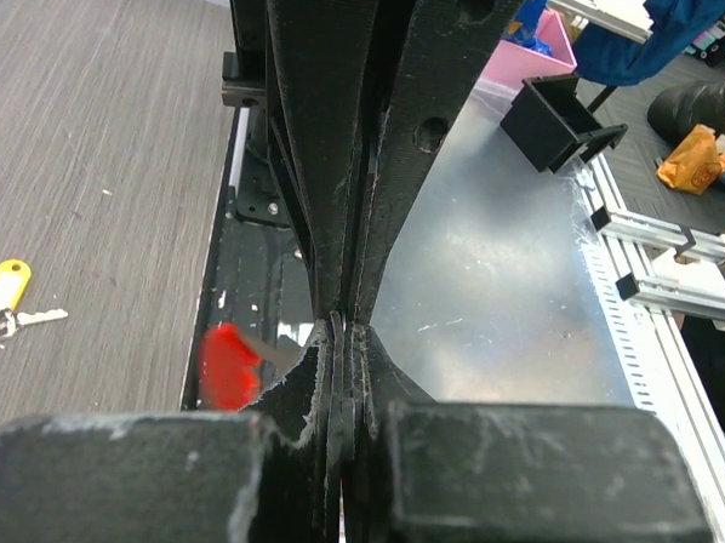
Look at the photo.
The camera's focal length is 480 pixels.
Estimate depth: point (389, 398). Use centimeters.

8

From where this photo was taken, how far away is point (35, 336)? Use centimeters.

34

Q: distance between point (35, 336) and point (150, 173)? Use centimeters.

18

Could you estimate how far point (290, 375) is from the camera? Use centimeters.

10

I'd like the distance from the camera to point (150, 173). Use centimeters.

45

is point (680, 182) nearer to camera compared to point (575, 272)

No.

